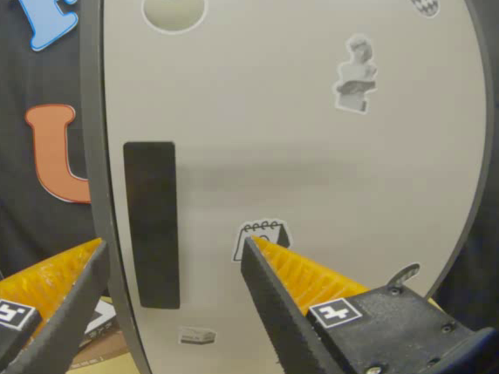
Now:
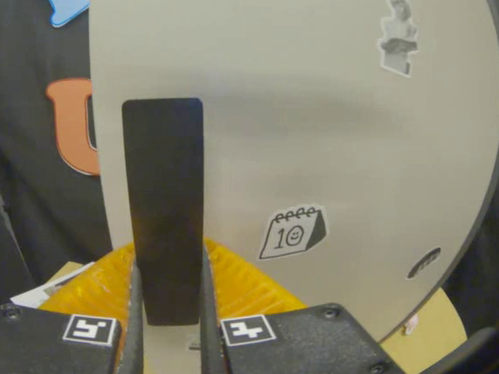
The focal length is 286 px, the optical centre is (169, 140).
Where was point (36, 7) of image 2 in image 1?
[16, 29]
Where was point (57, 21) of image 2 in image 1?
[36, 44]
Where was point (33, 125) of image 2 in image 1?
[12, 149]
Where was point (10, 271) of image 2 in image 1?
out of view
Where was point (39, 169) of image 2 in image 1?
[18, 193]
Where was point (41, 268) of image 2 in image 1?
hidden
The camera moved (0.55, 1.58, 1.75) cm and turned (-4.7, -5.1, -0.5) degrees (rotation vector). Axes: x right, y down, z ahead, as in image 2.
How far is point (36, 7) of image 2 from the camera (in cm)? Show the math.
Same point in image 1: (16, 29)
Lens distortion: too large to triangulate
Depth by eye ≈ 73.1 cm
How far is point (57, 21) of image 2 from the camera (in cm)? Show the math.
Same point in image 1: (36, 44)
Lens distortion: too large to triangulate
Depth by eye ≈ 72.5 cm
